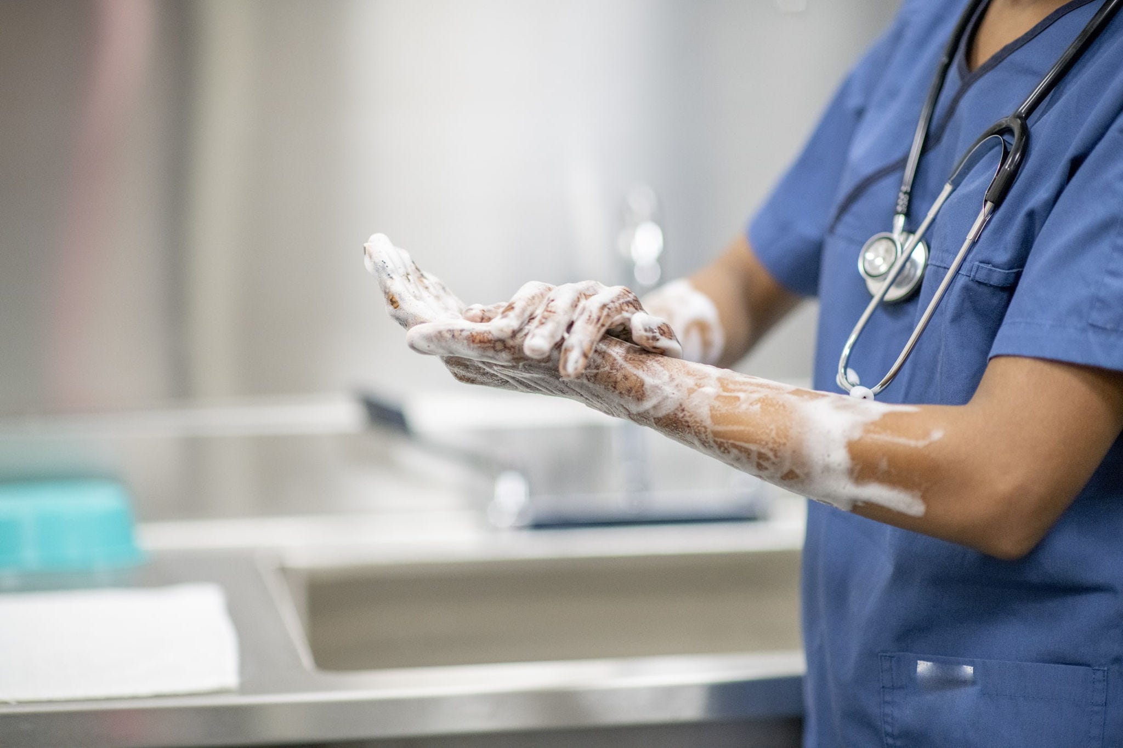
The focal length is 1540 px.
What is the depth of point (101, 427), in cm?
142.6
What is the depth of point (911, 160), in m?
1.015
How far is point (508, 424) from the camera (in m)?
1.513
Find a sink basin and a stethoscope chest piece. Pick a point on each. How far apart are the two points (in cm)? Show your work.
Sink basin: at (547, 608), depth: about 139.9 cm
Stethoscope chest piece: at (885, 260), depth: about 99.4 cm
Gap across the image: about 36.1 cm
Depth gap = 139.9 - 99.4 = 40.5 cm
Distance = sqrt(gap across the image^2 + depth gap^2) = sqrt(36.1^2 + 40.5^2) = 54.3 cm
